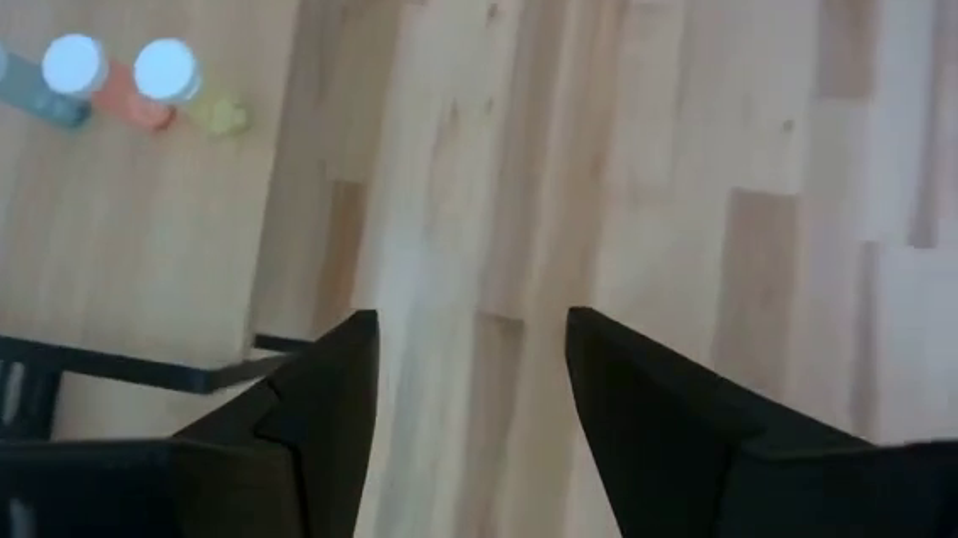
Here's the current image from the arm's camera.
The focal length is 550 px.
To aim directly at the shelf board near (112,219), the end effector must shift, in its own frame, down.
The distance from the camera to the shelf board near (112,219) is 287 millimeters.
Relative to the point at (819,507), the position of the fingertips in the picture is higher.
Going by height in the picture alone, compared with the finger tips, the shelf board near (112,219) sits higher.
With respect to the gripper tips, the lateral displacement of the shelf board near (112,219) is 174 millimeters to the left.
